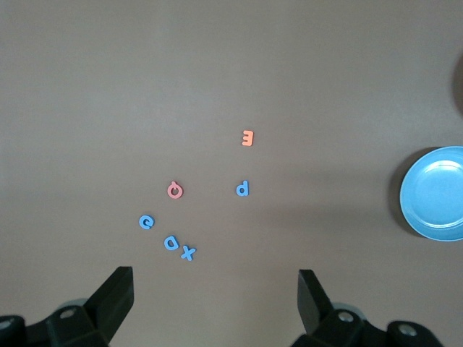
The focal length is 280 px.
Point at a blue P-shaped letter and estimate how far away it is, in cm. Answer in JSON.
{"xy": [243, 188], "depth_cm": 61.6}
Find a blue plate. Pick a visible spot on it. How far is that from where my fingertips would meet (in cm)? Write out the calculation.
Where the fingertips would meet: at (216, 282), depth ≈ 16.4 cm
Blue plate: at (431, 191), depth ≈ 58.9 cm
Ahead = object depth - fingertip depth = 58.9 - 16.4 = 42.5 cm
Right of the fingertips ≈ 43.0 cm
Down from the fingertips ≈ -3.1 cm
Distance = √(ahead² + right² + down²) = √(42.5² + 43.0² + (-3.1)²) = 60.5 cm
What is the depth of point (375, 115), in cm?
58.2
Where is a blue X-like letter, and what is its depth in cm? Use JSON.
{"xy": [189, 252], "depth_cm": 64.4}
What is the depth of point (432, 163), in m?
0.579
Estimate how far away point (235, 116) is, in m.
0.602
